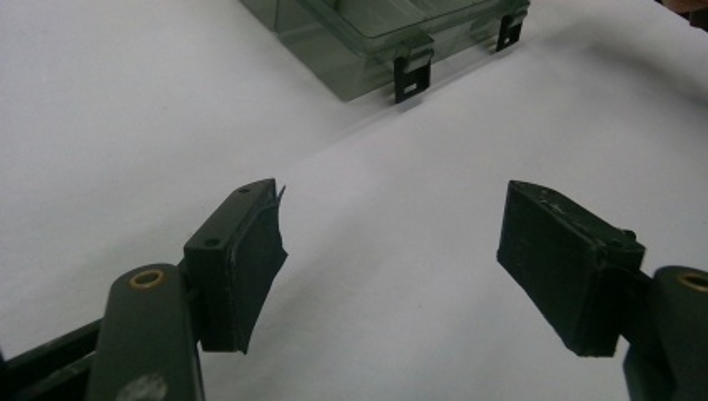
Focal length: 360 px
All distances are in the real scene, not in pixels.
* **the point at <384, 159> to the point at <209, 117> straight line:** 9 cm
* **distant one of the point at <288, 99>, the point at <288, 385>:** The point at <288, 99>
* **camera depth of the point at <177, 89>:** 17 cm
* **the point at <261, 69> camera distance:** 20 cm
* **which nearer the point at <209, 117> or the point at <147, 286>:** The point at <147, 286>
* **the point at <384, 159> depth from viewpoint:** 19 cm
